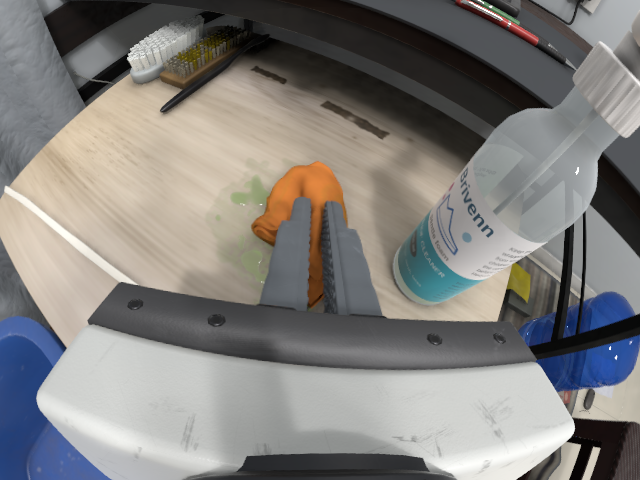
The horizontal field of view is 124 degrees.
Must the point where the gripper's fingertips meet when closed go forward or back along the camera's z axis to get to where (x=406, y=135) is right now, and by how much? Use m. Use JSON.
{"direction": "forward", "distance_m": 0.071}

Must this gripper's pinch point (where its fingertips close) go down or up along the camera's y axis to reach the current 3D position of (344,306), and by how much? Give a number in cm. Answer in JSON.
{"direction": "down", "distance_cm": 4.1}

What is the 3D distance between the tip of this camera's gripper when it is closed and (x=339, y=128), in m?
0.11

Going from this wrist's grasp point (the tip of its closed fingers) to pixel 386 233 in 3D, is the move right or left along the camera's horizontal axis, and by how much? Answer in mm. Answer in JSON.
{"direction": "right", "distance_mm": 54}

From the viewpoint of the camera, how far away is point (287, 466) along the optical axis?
37mm

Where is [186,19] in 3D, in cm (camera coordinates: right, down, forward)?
(-18.0, -29.7, 29.3)

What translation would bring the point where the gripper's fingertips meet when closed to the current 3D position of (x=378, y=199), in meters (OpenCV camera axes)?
(0.051, -0.016, 0.031)

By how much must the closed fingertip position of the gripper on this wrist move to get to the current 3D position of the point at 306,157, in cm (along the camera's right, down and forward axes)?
(-0.9, -5.4, 4.2)

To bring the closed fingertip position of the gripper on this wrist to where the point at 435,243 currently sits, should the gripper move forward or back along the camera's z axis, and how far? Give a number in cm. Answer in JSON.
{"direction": "back", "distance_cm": 5.9}

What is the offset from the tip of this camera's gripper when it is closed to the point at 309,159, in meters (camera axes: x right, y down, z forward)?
(-0.006, -0.052, 0.041)

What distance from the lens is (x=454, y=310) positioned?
0.673 feet

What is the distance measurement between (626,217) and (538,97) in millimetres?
145

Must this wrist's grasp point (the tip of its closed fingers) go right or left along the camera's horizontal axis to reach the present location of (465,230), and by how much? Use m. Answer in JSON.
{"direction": "right", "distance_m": 0.069}

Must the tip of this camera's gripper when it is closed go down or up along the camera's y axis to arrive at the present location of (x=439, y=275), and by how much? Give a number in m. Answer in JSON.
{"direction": "down", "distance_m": 0.038}

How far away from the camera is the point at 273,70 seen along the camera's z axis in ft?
0.99

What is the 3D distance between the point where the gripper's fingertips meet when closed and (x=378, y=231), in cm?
5.3

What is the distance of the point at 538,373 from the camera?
62 millimetres

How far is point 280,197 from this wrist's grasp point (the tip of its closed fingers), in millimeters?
32

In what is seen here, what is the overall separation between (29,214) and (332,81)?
0.36m

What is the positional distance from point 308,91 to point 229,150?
4.52 inches
